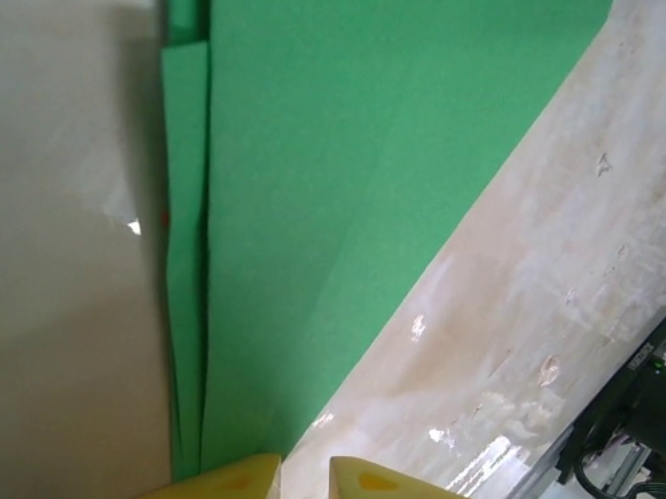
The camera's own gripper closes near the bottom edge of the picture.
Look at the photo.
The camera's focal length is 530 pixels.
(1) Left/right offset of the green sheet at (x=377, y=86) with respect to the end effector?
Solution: 9 millimeters right, more or less.
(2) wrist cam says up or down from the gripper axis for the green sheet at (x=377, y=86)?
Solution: Up in the wrist-cam view.
